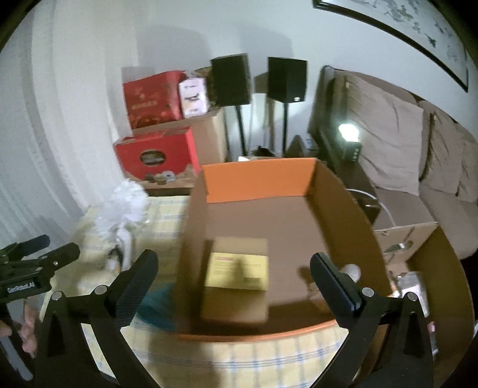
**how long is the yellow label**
about 7.4 centimeters

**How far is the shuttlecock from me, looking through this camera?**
about 17.2 centimeters

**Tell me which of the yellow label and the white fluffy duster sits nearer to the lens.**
the yellow label

